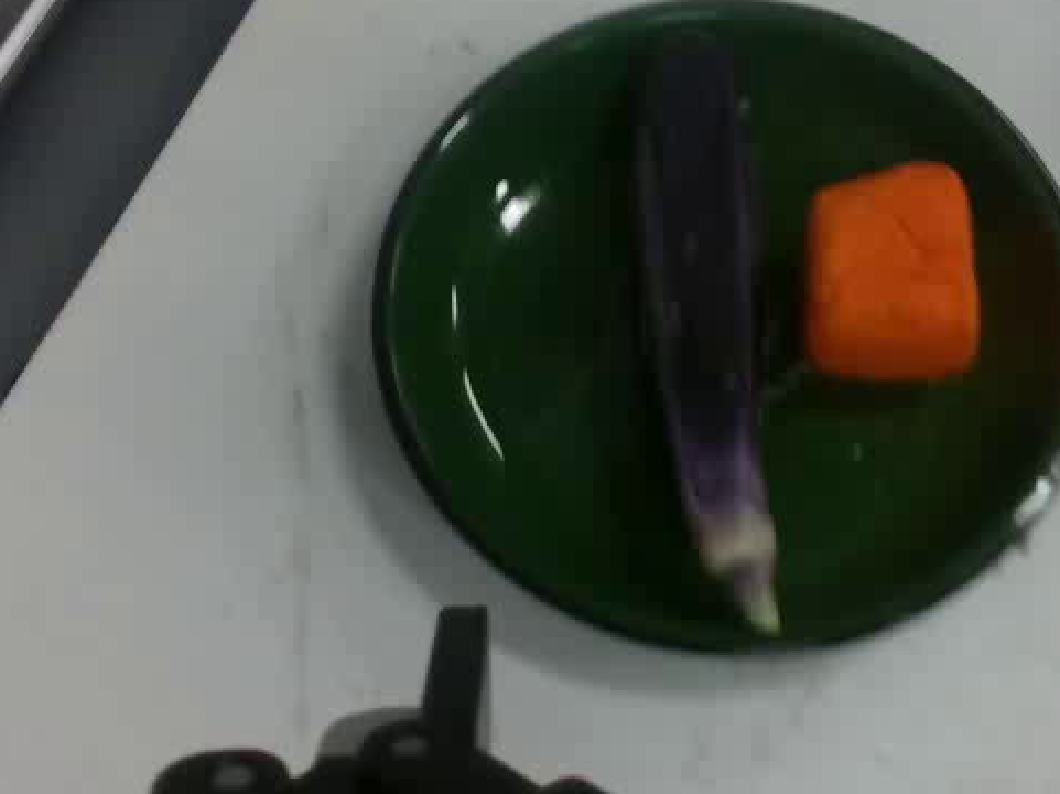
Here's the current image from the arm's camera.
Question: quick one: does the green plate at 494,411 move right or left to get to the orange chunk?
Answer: right

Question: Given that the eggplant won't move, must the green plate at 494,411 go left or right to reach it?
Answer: right

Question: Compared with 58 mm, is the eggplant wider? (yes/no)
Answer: no

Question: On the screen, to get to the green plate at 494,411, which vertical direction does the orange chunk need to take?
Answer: down

